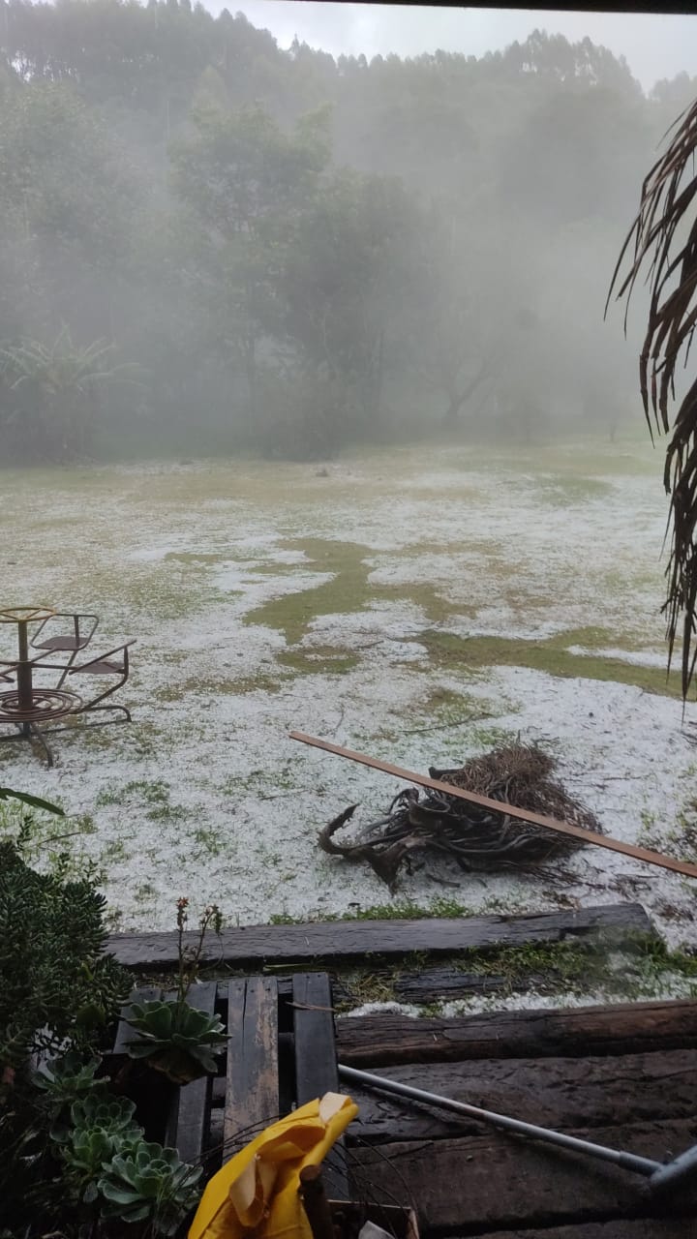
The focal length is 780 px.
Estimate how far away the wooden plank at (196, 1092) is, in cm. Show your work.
Edges: (210, 982), (181, 1160)
Actual size ≈ 22.6 cm
Size in the image = sqrt((210 - 181)^2 + (1160 - 982)^2) = 180 px
Depth = focal length * actual size / size in the image = 780 * 22.6 / 180 = 97.9 cm
